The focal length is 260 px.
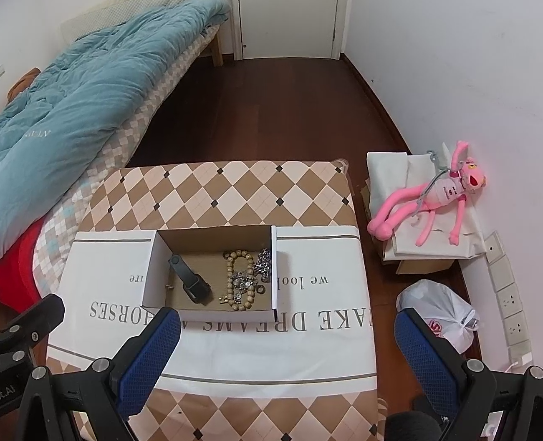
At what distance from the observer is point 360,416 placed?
25.8 centimetres

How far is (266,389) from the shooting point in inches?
11.43

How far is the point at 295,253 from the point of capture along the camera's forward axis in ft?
1.337

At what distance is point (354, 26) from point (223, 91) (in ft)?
3.766

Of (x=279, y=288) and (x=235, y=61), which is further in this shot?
(x=235, y=61)

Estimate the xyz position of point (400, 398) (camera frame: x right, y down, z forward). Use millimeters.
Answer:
(398, 552, 587)

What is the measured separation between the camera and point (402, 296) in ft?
2.388

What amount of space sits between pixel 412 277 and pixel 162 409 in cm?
86.5

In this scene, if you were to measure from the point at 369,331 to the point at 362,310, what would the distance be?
0.035 metres

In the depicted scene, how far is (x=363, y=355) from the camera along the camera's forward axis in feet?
1.016

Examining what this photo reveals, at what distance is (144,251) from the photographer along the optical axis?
41.8 centimetres

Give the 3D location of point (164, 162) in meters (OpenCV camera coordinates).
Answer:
(-0.549, -0.299, 1.222)

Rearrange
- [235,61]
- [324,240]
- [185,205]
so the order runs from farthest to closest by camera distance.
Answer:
[235,61] → [185,205] → [324,240]

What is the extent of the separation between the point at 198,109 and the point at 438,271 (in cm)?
157.1

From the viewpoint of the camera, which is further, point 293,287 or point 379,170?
point 379,170

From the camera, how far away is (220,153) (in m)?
1.239

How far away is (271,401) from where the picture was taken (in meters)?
0.281

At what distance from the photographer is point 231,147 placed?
126.3 centimetres

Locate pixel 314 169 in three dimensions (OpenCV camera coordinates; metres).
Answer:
(0.085, -0.104, 0.512)

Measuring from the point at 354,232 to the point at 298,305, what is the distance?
16.1 centimetres

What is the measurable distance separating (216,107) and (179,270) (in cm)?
141.3

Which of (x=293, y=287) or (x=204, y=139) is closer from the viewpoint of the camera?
(x=293, y=287)

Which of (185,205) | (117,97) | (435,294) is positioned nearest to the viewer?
(185,205)
